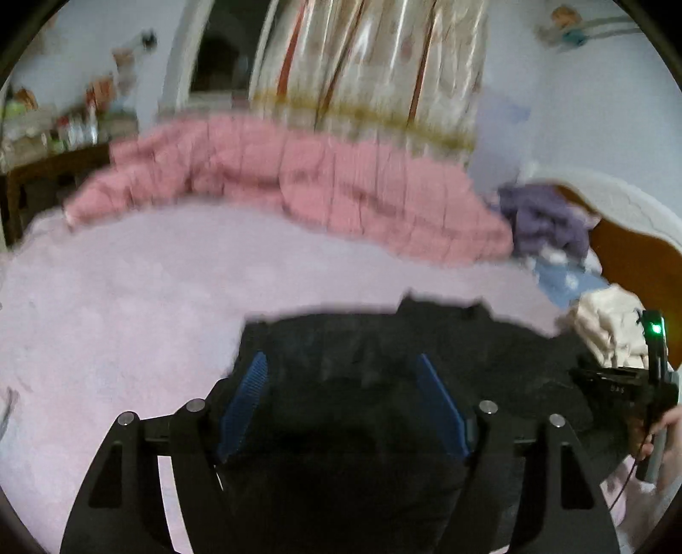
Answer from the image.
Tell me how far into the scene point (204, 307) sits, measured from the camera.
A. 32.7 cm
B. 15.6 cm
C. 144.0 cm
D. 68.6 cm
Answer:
A
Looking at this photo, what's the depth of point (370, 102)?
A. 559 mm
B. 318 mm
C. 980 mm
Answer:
C
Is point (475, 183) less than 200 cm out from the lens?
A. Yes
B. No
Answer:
A
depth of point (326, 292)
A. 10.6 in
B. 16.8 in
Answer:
B
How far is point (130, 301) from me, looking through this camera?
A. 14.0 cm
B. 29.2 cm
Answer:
B
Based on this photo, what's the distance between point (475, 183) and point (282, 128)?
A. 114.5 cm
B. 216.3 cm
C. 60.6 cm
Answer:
A
